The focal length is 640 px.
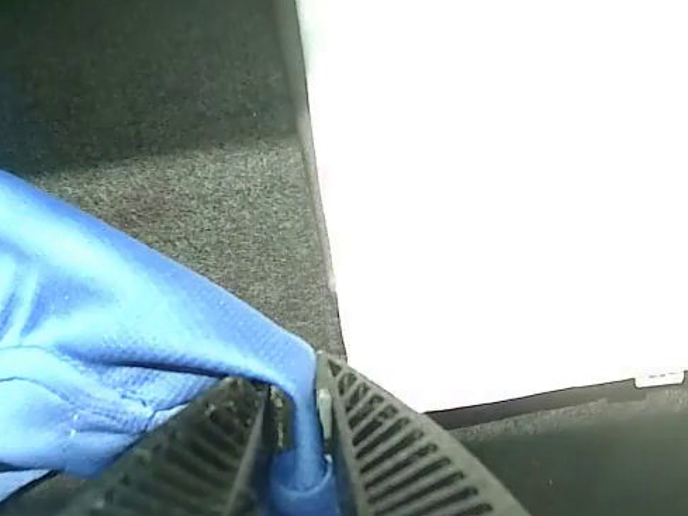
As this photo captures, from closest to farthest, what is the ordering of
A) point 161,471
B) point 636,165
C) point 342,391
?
point 161,471, point 342,391, point 636,165

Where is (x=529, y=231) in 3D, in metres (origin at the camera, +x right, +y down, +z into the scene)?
(0.062, -0.009, 0.217)

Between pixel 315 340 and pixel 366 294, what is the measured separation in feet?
0.09

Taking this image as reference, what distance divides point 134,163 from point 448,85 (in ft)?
0.37

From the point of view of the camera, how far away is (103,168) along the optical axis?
22.2 cm

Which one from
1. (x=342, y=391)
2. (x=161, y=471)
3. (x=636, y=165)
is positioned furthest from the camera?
(x=636, y=165)

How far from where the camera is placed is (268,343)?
0.441 ft

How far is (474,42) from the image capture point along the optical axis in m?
0.22

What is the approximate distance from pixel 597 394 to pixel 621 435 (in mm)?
17

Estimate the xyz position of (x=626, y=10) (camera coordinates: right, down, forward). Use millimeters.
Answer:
(95, -83, 221)

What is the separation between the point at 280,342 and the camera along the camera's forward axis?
0.448 feet

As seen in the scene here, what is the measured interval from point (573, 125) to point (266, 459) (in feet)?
0.52

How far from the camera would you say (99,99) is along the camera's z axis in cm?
22.2

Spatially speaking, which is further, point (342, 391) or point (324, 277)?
point (324, 277)

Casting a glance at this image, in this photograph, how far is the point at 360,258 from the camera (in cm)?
21.7

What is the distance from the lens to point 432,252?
0.22m

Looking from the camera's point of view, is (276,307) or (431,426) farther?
(276,307)

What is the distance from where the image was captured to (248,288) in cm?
22.5

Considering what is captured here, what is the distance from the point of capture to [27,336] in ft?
0.46

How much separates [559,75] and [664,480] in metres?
0.15

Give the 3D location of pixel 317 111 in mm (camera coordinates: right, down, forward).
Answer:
(-9, -50, 218)

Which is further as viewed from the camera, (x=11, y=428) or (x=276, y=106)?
(x=276, y=106)

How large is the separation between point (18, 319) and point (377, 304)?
0.11 metres
